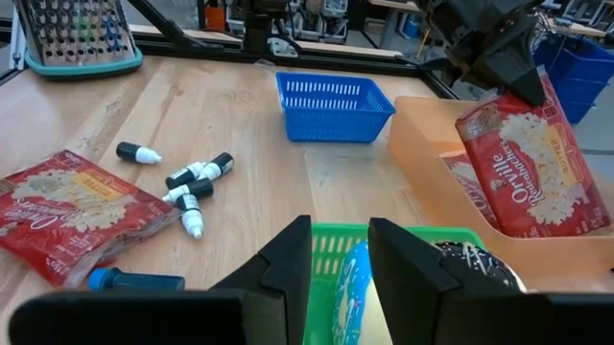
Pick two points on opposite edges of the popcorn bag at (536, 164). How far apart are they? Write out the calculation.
Actual size ≈ 10.2 cm
Opposite edges: (481, 188), (577, 147)
Size in the image = sqrt((577 - 481)^2 + (188 - 147)^2) = 104 px
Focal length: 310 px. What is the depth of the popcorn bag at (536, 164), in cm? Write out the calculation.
Distance from the camera = focal length * actual size / size in the image = 310 * 10.2 / 104 = 30.4 cm
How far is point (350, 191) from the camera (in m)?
0.358
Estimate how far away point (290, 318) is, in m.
0.064
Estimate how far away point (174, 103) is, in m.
0.459
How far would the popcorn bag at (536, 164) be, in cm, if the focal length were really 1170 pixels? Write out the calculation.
Distance from the camera = focal length * actual size / size in the image = 1170 * 10.2 / 104 = 114.8 cm
